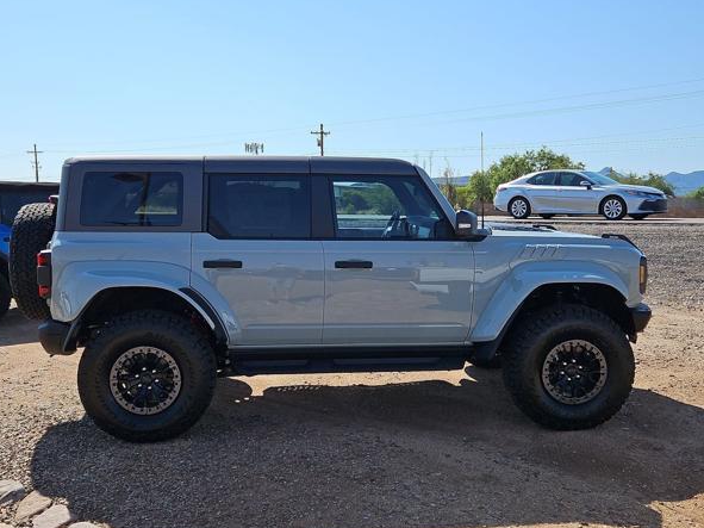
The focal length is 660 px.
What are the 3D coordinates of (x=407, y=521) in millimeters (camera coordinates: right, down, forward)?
(304, 1399, 3557)

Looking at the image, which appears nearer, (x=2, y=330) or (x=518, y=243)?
(x=518, y=243)

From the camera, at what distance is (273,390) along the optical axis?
583 cm

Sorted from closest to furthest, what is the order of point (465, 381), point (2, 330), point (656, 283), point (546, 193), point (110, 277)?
point (110, 277), point (465, 381), point (2, 330), point (656, 283), point (546, 193)

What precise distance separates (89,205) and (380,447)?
2.63 meters

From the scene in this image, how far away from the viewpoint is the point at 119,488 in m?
3.89

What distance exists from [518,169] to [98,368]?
55.6m

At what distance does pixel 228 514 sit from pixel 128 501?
61 centimetres

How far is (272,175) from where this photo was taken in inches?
188

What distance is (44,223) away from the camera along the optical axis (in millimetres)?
4902

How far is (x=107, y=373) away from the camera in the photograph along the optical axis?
451cm

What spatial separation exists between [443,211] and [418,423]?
5.37 feet

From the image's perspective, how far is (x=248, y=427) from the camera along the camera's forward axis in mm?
4886

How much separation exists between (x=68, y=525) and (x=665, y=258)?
36.7 ft

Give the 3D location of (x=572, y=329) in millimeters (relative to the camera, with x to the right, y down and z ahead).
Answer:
(1633, 486, 4881)

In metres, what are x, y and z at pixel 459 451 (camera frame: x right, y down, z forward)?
(0.74, 1.29, 4.51)

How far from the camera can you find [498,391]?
19.4 ft

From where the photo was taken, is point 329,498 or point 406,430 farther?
point 406,430

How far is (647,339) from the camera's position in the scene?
7.52 m

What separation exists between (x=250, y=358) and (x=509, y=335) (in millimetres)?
1984

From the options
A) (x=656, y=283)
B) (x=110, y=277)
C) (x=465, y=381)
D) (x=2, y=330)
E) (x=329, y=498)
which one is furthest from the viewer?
(x=656, y=283)

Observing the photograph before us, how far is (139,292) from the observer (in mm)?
4739

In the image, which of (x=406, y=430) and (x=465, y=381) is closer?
(x=406, y=430)
